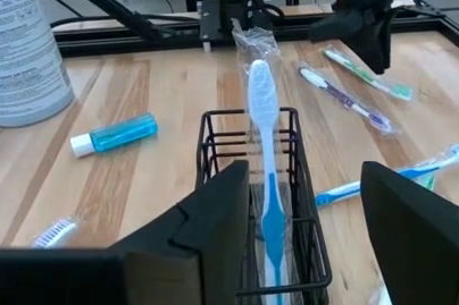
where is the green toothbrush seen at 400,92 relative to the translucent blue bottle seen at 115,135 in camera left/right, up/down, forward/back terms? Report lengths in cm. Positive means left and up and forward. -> (-34.6, 5.3, 9.2)
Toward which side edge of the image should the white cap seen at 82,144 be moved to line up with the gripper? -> right
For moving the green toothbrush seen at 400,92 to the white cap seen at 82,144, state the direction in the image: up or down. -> down
